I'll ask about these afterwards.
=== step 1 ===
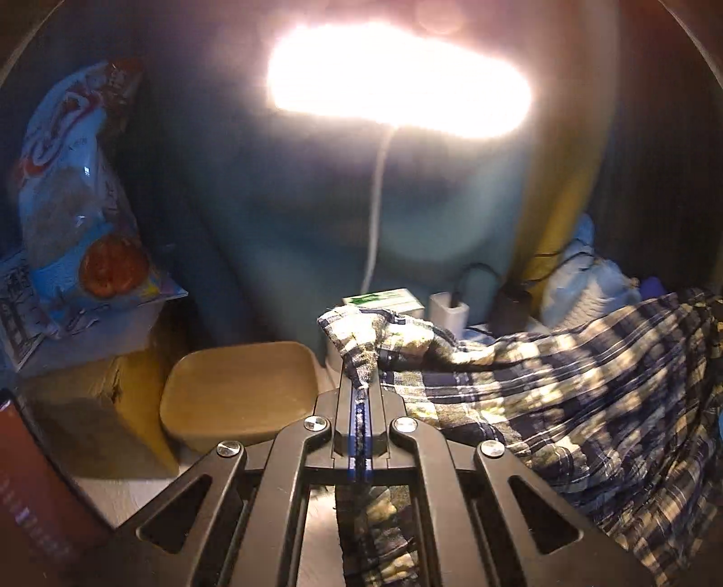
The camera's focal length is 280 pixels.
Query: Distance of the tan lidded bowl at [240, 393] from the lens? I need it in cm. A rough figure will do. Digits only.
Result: 23
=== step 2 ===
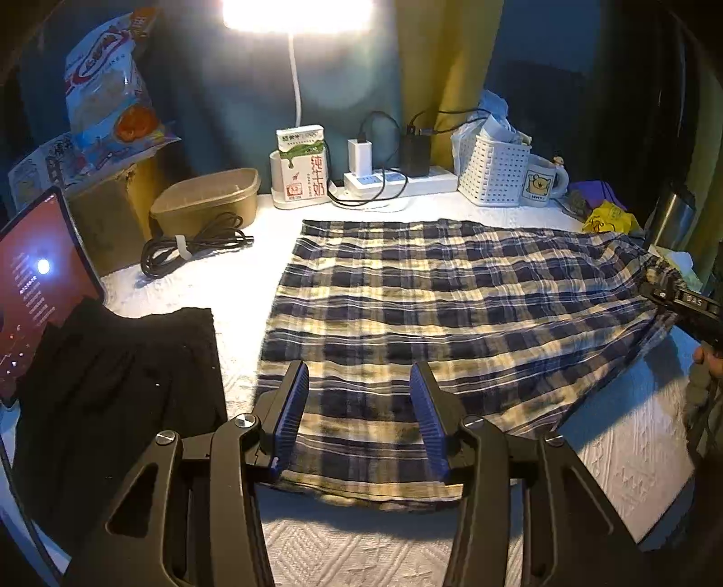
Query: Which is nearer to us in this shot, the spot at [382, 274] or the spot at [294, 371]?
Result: spot at [294, 371]
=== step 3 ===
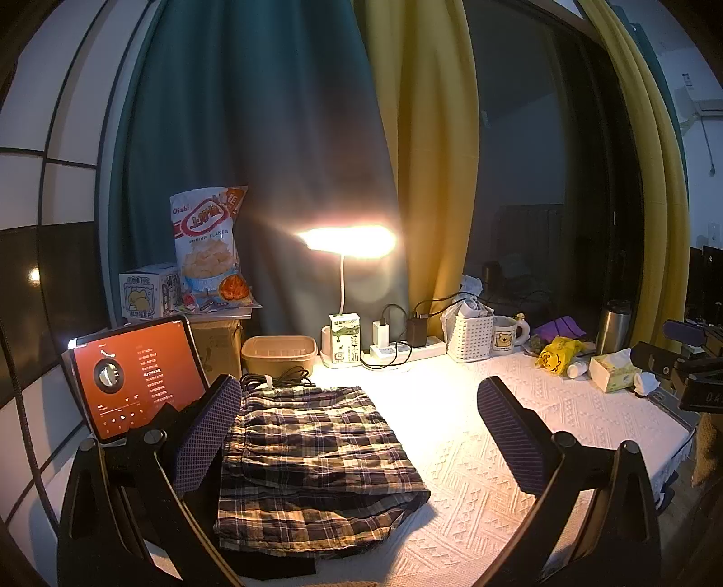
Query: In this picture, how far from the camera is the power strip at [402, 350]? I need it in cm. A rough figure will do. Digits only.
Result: 65
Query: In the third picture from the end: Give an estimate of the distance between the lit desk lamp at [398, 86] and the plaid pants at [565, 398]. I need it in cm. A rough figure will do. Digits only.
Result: 21
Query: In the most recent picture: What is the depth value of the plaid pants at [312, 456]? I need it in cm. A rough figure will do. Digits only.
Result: 30
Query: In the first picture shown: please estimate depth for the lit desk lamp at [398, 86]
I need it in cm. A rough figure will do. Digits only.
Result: 13
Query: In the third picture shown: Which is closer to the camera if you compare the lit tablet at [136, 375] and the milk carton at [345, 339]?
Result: lit tablet
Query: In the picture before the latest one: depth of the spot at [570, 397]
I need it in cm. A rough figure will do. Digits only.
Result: 16
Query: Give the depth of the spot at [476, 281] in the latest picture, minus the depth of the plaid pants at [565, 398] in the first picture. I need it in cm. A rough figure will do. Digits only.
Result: 58
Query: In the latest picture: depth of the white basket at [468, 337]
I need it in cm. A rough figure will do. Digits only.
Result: 60
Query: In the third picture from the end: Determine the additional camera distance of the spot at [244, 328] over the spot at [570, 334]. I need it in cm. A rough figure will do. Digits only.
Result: 17
